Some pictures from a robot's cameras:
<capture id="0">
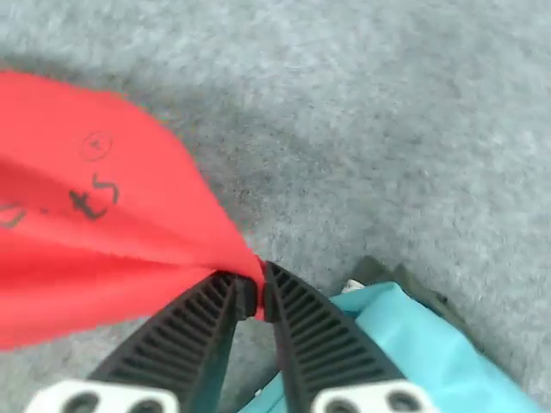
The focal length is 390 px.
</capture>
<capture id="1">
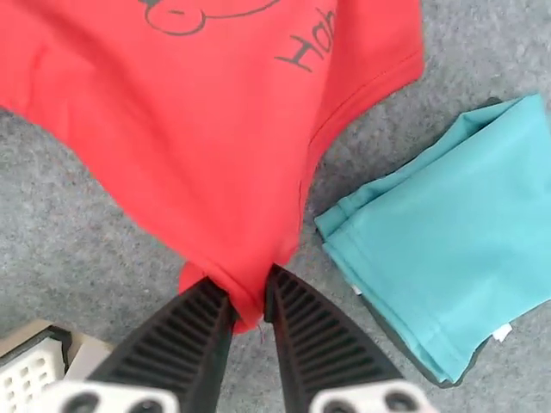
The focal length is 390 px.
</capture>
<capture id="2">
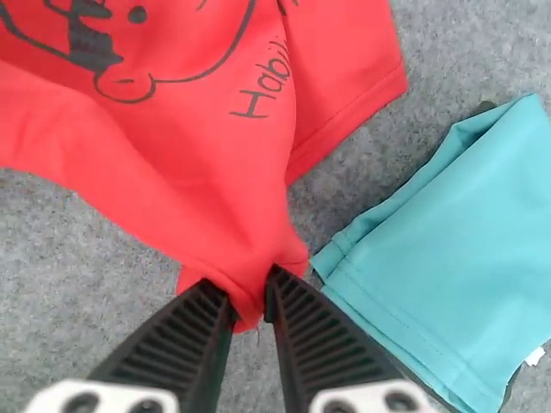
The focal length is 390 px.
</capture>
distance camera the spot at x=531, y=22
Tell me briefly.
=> Looks like 275 mm.
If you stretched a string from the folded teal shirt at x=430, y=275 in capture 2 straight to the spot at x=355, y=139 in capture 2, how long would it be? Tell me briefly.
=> About 96 mm apart.
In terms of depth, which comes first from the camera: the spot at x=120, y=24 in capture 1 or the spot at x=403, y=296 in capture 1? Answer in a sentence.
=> It looks like the spot at x=120, y=24 in capture 1 is nearer.
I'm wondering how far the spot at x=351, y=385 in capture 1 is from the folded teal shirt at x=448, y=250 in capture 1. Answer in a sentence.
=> They're about 202 mm apart.
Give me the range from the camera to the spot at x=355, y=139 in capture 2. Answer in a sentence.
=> That's 252 mm.
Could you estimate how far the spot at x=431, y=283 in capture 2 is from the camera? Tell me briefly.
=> Close to 230 mm.
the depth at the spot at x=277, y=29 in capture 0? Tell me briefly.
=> Depth: 219 mm.
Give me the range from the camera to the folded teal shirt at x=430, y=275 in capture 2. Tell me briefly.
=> 229 mm, roughly.
